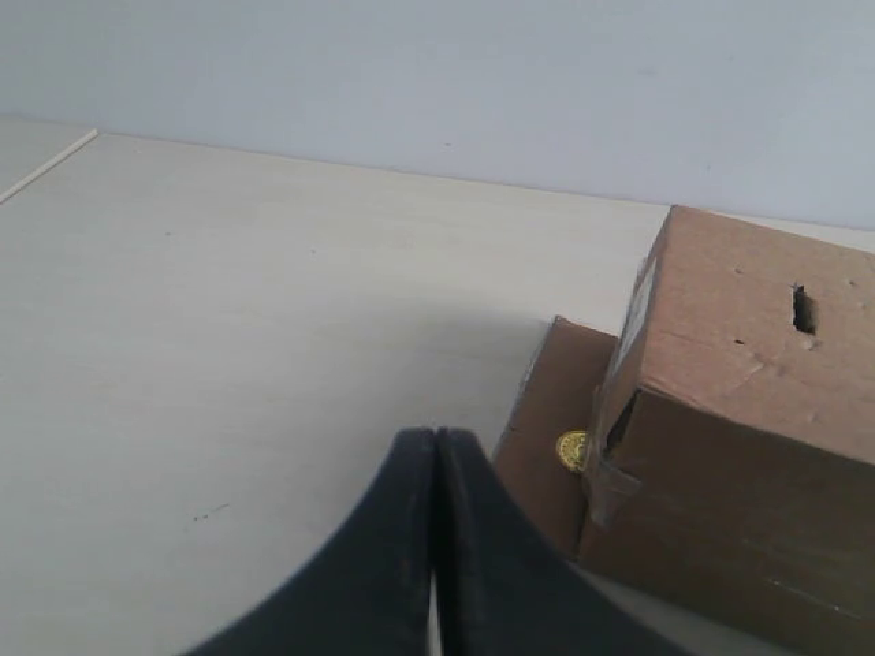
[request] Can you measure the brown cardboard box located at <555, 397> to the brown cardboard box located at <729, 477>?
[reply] 15.2 cm
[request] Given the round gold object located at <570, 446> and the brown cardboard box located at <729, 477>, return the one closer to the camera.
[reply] the brown cardboard box
